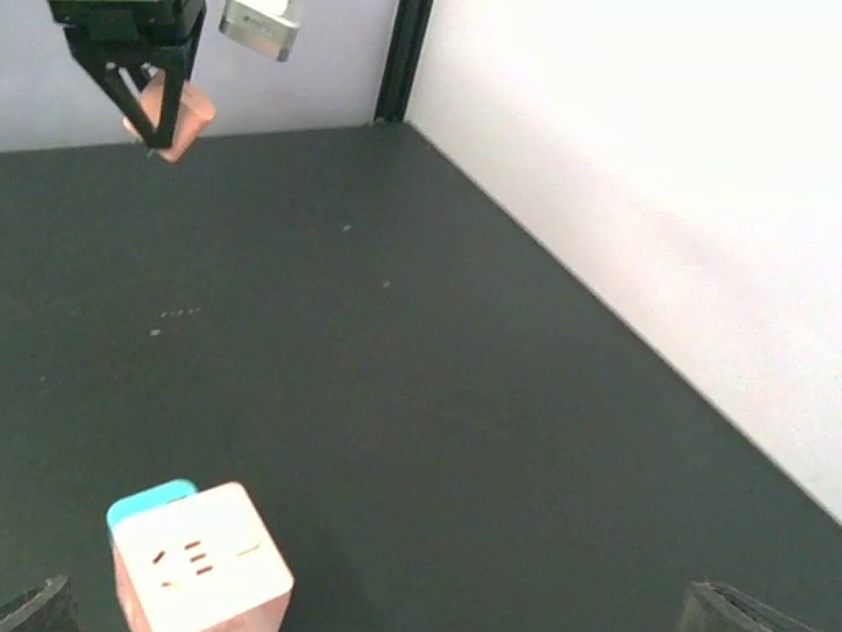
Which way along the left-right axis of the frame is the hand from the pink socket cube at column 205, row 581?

right

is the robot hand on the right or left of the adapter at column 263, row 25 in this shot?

right

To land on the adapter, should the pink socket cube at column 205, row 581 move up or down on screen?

up

